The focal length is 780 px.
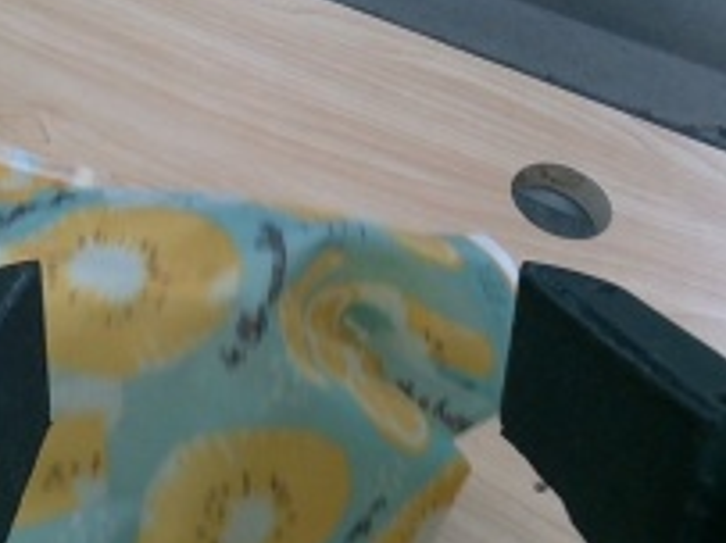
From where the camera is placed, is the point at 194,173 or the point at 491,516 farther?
the point at 194,173

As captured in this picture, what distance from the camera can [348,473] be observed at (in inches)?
9.58

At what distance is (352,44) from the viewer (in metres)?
0.45

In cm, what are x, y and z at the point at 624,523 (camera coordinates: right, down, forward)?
(2.6, 2.6, 8.7)

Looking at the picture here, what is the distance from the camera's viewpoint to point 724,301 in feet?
1.27

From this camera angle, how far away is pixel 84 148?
0.36m

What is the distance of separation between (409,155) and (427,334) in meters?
0.17

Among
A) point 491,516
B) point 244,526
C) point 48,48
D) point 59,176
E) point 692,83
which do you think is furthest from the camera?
point 692,83

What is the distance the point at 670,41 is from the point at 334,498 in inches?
59.37

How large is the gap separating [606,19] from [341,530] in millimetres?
1493

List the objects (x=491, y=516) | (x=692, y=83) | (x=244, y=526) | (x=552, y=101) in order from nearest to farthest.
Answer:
(x=244, y=526) → (x=491, y=516) → (x=552, y=101) → (x=692, y=83)

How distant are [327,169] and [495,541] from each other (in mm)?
184

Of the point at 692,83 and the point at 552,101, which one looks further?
the point at 692,83

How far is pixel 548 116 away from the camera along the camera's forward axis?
1.453 feet

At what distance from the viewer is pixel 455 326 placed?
25.3 cm

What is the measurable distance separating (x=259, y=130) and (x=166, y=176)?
5.7cm

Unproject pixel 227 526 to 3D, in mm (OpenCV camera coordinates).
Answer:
(-41, 76, 228)

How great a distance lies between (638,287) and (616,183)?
64 millimetres

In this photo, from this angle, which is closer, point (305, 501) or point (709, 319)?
point (305, 501)

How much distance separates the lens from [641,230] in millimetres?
405

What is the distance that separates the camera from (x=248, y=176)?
1.213ft

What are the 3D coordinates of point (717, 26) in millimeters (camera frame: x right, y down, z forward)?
(649, -462, 1606)

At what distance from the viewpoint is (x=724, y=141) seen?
55.56 inches
